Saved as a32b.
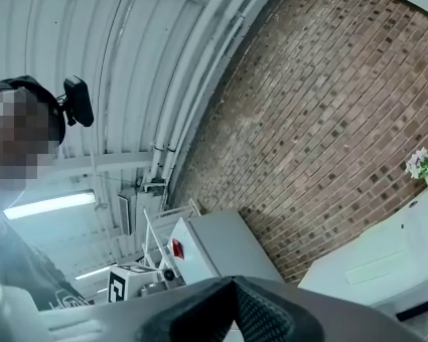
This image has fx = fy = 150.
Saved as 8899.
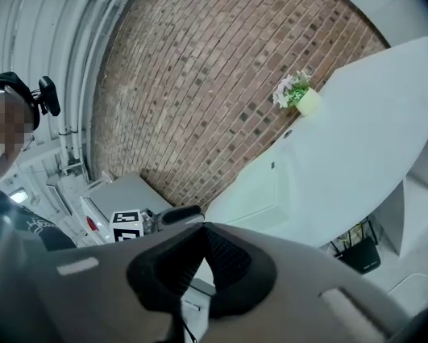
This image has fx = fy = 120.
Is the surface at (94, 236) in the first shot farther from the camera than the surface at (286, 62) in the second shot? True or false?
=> true
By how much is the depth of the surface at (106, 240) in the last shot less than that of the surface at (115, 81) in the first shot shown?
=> 0.60 m
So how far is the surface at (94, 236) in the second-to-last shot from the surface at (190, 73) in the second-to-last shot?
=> 3.42 m
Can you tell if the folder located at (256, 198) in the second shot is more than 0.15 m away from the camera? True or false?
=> true
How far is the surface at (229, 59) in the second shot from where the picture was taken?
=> 0.53 m
